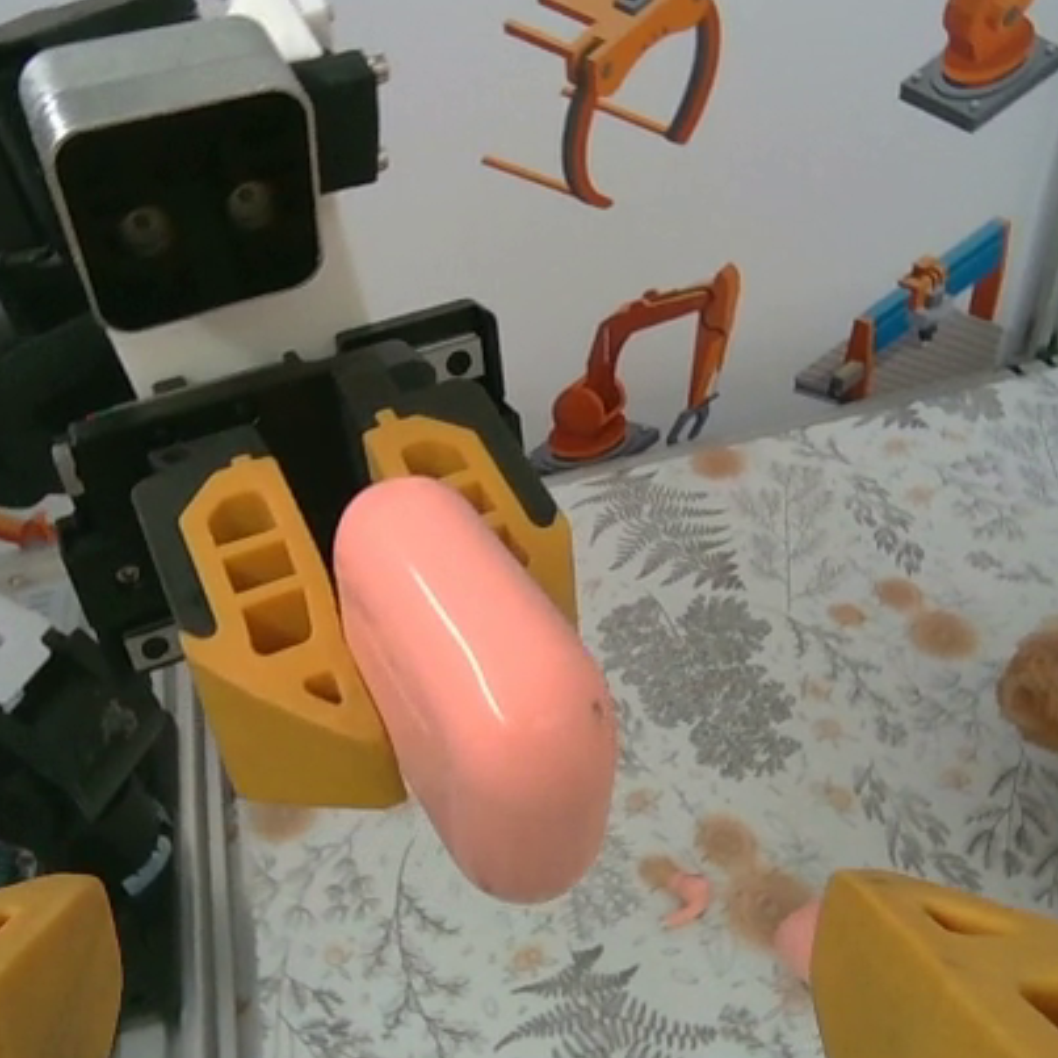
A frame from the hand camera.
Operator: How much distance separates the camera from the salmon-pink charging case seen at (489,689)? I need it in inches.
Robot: 4.8 inches from the camera.
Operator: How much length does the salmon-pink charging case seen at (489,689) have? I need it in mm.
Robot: I make the salmon-pink charging case seen at (489,689) about 61 millimetres.
